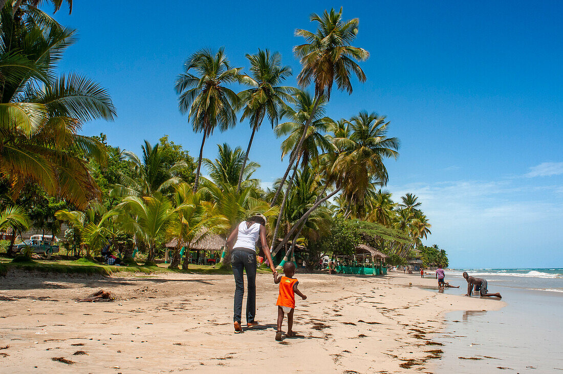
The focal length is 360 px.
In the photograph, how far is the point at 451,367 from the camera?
3.71 m

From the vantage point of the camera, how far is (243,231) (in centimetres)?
475

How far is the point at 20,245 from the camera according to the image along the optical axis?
80.3 feet

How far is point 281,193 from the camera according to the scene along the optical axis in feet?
97.2

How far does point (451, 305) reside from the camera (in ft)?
34.6

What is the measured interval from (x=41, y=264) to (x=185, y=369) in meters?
10.8

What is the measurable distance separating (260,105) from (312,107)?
3.61 metres

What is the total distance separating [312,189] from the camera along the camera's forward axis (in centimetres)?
3083

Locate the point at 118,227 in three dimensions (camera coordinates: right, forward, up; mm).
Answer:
(-7297, 16234, -1839)

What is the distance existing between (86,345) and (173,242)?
20036 millimetres

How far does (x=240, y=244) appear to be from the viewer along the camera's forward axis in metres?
4.63

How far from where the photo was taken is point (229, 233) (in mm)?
20375

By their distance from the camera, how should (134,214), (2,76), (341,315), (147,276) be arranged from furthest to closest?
(134,214) → (147,276) → (2,76) → (341,315)

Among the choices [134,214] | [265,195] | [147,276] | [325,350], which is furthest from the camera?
[265,195]

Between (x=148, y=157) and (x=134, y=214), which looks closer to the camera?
(x=134, y=214)

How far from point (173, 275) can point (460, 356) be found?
40.5 feet

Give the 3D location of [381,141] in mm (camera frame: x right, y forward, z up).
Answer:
(7585, 27547, 3471)

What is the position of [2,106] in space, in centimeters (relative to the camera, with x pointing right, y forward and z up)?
(-609, 789, 177)

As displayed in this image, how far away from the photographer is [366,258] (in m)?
35.4

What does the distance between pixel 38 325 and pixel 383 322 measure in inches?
201

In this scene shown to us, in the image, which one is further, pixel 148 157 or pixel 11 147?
pixel 148 157

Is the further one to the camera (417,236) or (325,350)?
(417,236)

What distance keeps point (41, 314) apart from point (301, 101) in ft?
72.8
